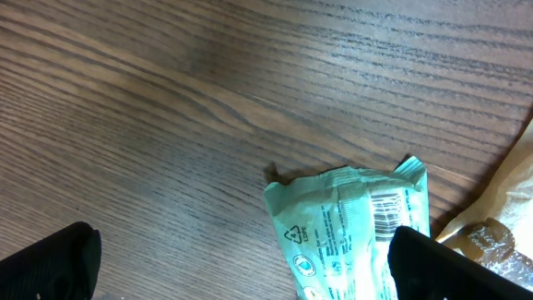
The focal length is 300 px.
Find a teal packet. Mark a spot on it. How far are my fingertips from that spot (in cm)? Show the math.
Where the fingertips would meet: at (235, 240), depth ≈ 9.5 cm
Teal packet: at (339, 210), depth ≈ 14.6 cm
Ahead = object depth - fingertip depth = 14.6 - 9.5 = 5.1 cm
Right of the fingertips ≈ 5.0 cm
Down from the fingertips ≈ 0.4 cm
Straight-line distance = √(ahead² + right² + down²) = √(5.1² + 5.0² + 0.4²) = 7.2 cm
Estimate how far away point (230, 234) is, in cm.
18.1
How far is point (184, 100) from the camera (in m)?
0.16
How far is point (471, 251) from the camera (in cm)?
14.5
